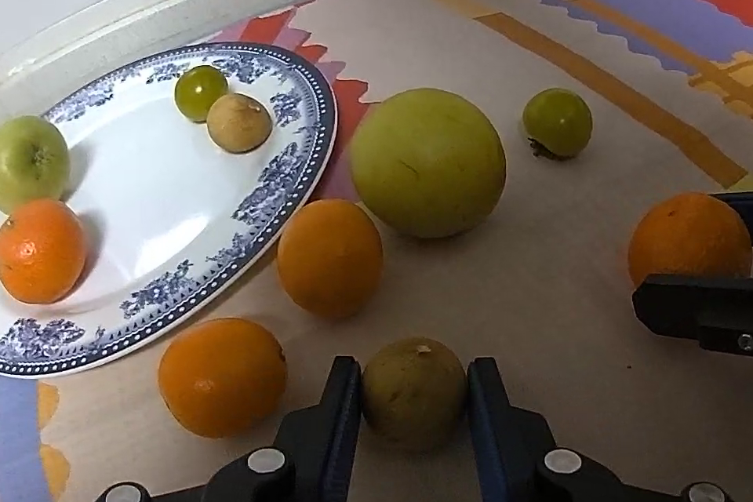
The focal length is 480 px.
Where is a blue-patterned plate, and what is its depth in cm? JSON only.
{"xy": [176, 216], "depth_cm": 17.8}
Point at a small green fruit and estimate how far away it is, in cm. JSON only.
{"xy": [556, 114], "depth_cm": 17.9}
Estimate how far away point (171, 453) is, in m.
0.119
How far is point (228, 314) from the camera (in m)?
0.148
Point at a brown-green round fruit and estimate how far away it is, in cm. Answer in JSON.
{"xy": [416, 380], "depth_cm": 10.9}
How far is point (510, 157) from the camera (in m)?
0.194
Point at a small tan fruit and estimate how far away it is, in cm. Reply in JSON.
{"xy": [238, 121], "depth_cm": 18.8}
